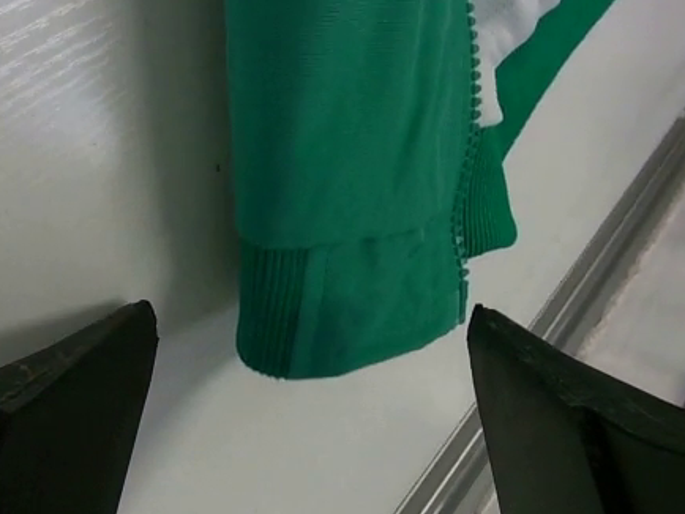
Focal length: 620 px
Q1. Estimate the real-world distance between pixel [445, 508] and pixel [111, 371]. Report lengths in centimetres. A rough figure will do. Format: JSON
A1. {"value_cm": 27}

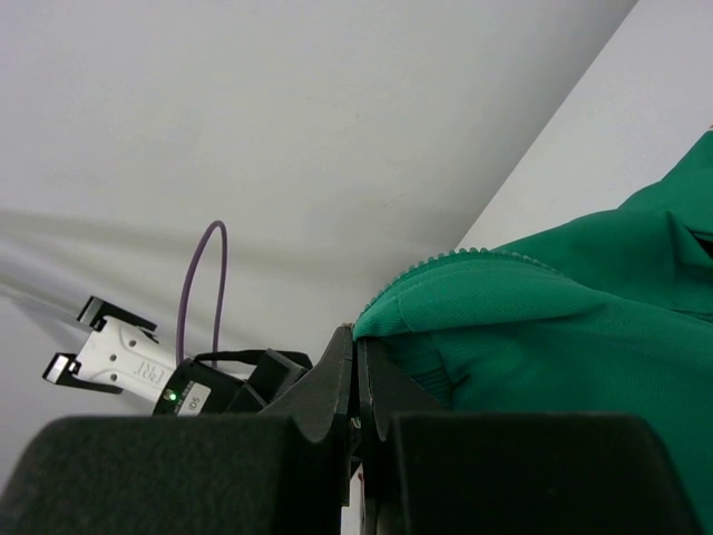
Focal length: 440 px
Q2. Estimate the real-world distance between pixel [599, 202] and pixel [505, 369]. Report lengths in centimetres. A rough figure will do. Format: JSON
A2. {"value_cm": 39}

